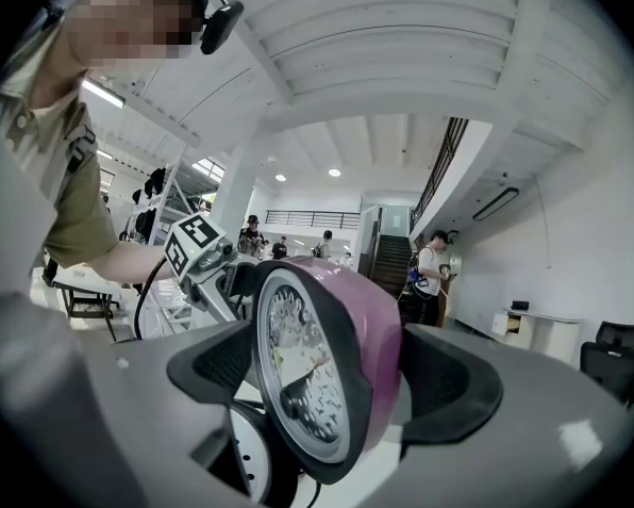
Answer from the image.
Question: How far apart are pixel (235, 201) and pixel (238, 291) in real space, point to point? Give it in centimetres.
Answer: The distance is about 132.0 centimetres.

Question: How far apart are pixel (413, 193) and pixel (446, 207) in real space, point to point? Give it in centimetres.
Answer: The distance is about 434.0 centimetres.

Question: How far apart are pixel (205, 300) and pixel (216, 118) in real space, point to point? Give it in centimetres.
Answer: The distance is about 265.0 centimetres.

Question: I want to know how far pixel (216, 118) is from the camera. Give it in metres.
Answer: Looks like 1.572 metres.

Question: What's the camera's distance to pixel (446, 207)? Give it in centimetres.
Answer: Estimated at 227.8 centimetres.

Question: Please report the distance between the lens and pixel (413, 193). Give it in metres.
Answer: Roughly 5.837 metres.

